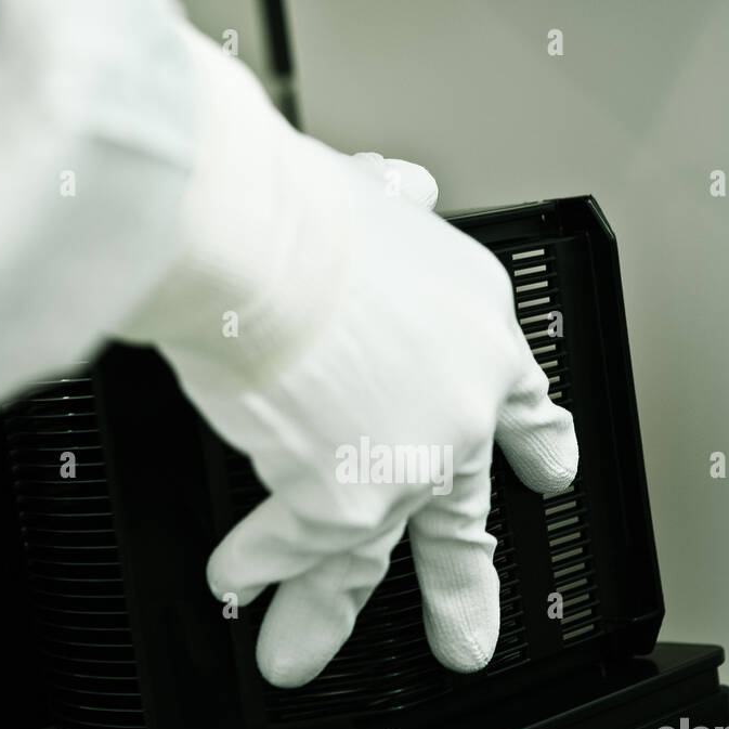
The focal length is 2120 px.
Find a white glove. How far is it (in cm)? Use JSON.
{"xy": [347, 377], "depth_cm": 62.0}
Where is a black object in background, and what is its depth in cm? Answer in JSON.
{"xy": [145, 546], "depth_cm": 71.0}
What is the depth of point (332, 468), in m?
0.633
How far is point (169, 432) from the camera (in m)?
0.719
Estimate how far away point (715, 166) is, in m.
0.949
